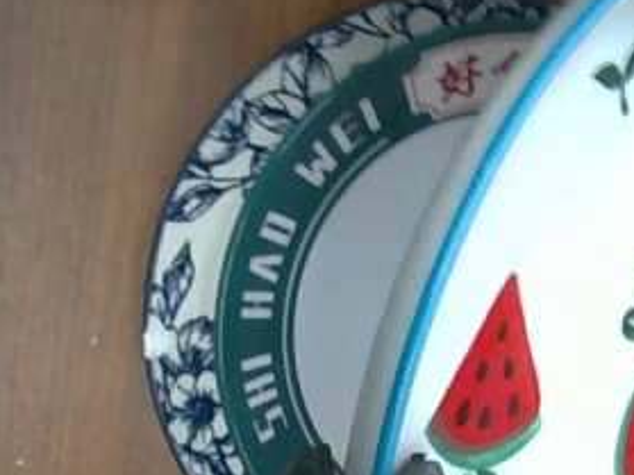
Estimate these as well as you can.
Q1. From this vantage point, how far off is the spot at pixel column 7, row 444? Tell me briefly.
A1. Measured from the camera, the spot at pixel column 7, row 444 is 30.0 centimeters away.

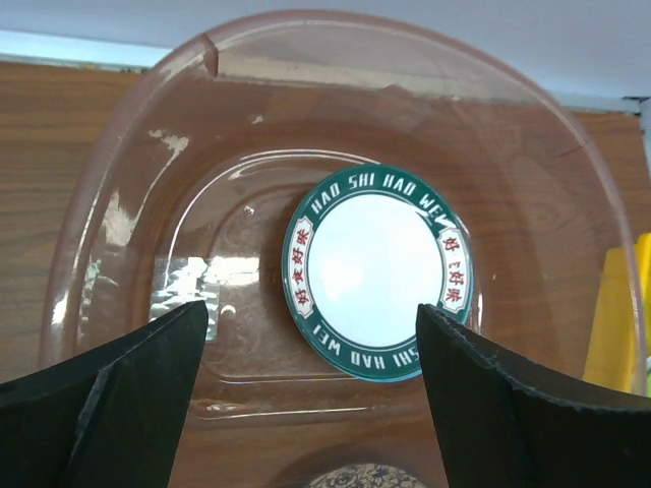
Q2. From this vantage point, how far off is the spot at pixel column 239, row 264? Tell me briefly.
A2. Measured from the camera, the spot at pixel column 239, row 264 is 36.1 centimeters away.

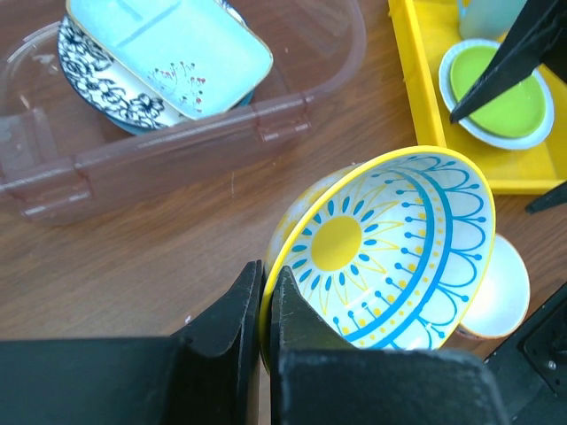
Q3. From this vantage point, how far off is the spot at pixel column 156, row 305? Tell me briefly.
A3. Measured from the camera, the spot at pixel column 156, row 305 is 36.2 centimeters away.

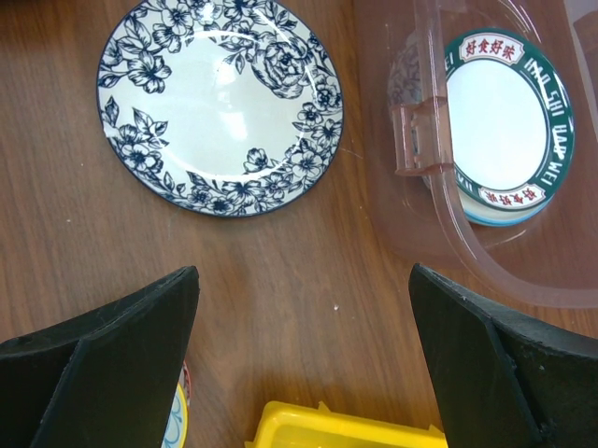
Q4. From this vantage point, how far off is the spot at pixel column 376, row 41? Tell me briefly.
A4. Measured from the camera, the spot at pixel column 376, row 41 is 37.4 centimeters away.

